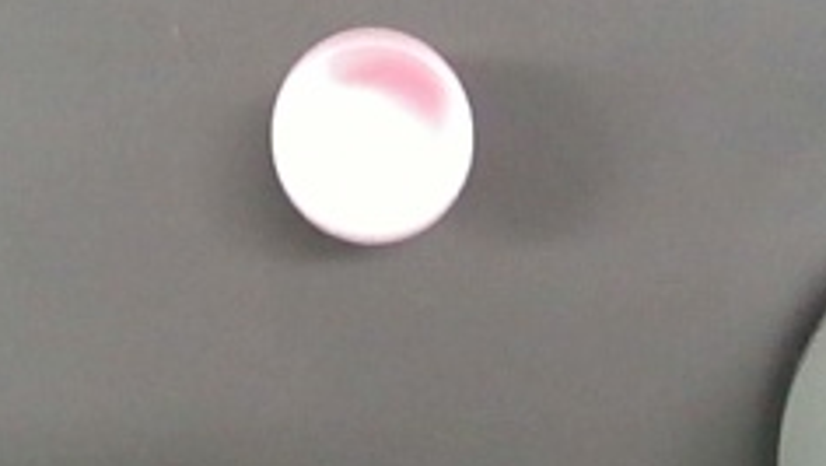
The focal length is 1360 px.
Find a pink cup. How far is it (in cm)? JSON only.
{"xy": [372, 134], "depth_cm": 53.0}
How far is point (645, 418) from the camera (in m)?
0.605
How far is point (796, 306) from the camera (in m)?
0.596
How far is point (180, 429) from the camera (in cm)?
61.5
